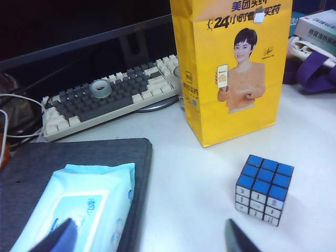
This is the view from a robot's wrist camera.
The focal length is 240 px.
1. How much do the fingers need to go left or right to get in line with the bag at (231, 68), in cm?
9.5 centimetres right
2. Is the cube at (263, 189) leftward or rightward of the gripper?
right
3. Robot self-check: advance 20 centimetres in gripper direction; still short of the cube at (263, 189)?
no
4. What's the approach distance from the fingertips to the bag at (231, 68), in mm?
293 millimetres
